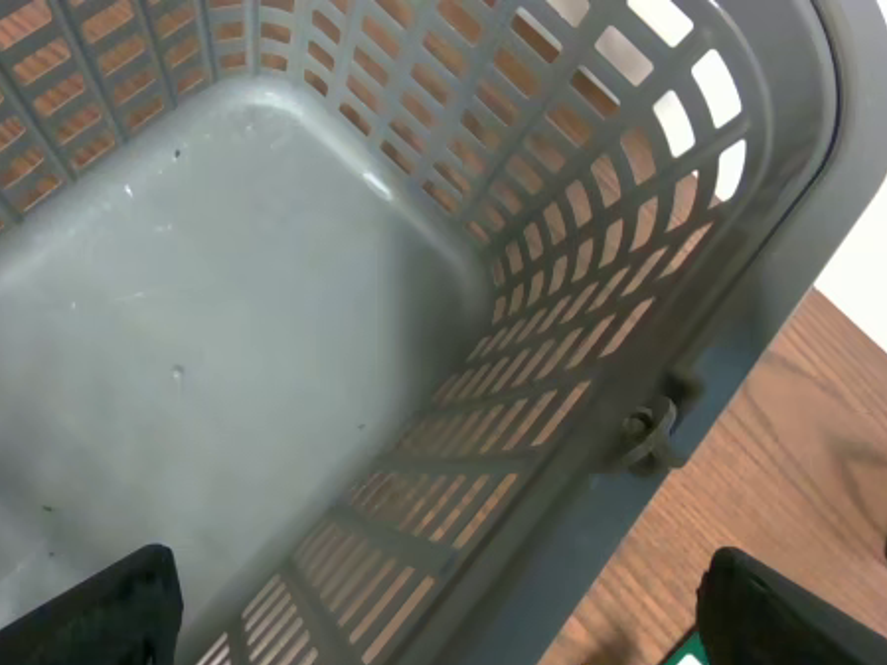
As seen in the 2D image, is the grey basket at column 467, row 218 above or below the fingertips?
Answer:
The grey basket at column 467, row 218 appears above the fingertips in the 2D image.
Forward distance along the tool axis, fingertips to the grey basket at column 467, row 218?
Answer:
32.7 cm in the pointing direction.
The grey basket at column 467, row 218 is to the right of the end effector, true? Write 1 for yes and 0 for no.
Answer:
1
